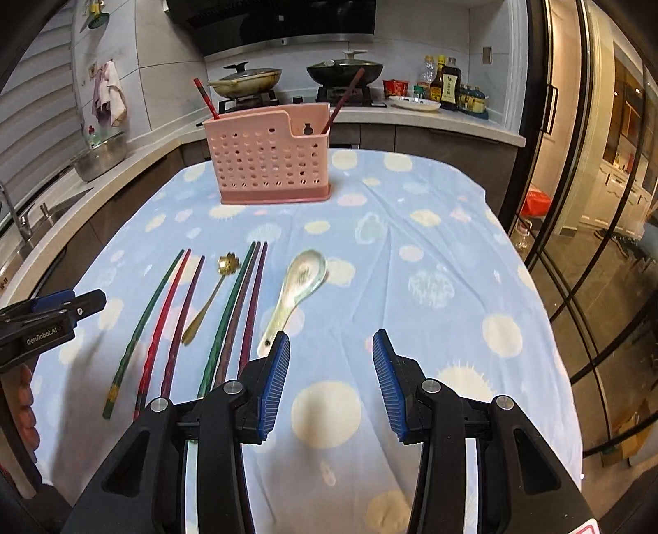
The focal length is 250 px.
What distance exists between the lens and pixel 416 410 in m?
0.070

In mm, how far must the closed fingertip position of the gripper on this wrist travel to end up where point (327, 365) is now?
77

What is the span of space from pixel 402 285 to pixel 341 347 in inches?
3.70

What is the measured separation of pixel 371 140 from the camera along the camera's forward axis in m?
0.773

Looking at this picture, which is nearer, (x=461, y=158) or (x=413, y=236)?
(x=413, y=236)

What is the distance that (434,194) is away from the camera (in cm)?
39.7

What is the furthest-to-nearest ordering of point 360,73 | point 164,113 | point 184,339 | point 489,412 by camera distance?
point 164,113 → point 360,73 → point 184,339 → point 489,412

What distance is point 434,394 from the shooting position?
0.072 m

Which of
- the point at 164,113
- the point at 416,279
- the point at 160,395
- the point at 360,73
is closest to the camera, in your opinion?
the point at 160,395

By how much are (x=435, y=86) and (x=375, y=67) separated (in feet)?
1.125

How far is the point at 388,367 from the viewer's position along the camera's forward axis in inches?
3.63

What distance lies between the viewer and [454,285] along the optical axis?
0.823 feet

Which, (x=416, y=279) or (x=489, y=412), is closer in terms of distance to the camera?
(x=489, y=412)

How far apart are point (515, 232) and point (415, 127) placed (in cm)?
75.6

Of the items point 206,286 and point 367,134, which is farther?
point 367,134

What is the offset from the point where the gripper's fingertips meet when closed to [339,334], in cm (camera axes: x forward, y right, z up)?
(8.7, 0.7, -1.4)

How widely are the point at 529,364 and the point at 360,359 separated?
0.555 ft

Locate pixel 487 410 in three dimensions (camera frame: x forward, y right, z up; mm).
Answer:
(67, 54, -46)

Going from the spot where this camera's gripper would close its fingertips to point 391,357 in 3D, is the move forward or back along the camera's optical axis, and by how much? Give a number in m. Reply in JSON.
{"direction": "back", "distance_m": 0.032}

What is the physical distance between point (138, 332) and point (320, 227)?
0.258m

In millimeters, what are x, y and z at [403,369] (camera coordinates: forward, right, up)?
(90, 28, -35)

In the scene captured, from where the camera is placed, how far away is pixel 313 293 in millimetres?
250

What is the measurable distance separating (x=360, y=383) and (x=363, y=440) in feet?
0.154

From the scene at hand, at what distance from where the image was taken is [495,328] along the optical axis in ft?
0.691

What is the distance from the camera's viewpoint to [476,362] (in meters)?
0.189

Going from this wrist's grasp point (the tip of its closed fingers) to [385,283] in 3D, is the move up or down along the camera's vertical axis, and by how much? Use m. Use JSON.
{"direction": "up", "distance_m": 0.029}

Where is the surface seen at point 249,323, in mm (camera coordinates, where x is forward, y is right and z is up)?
(226, -75, -44)
